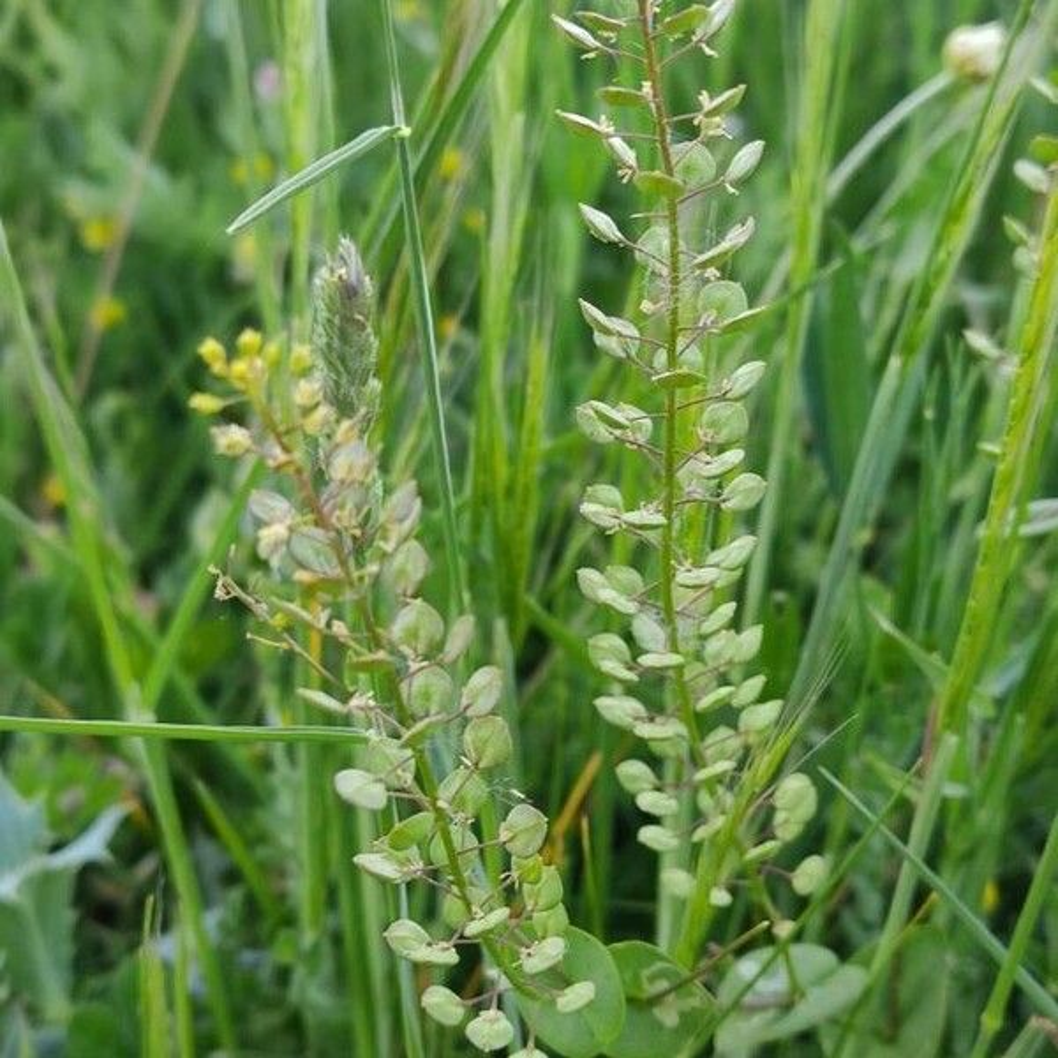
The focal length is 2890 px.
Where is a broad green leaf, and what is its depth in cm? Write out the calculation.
Location: (783, 995)
Edges: (716, 1034), (861, 967)
Size in the image = sqrt((861 - 716)^2 + (1034 - 967)^2) = 160 px
True size ≈ 1.5 cm
Depth = focal length * true size / size in the image = 2890 * 1.5 / 160 = 27.1 cm
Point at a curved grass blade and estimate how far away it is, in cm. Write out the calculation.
Location: (312, 175)
Edges: (224, 230), (399, 126)
Size in the image = sqrt((399 - 224)^2 + (230 - 126)^2) = 204 px
True size ≈ 1.6 cm
Depth = focal length * true size / size in the image = 2890 * 1.6 / 204 = 22.7 cm
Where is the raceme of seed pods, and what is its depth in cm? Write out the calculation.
Location: (394, 663)
Edges: (253, 332), (528, 1051)
Size in the image = sqrt((528 - 253)^2 + (1051 - 332)^2) = 770 px
True size ≈ 6.0 cm
Depth = focal length * true size / size in the image = 2890 * 6.0 / 770 = 22.5 cm
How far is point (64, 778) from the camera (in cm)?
34.8
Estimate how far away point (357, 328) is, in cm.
21.2
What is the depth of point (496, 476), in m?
0.282
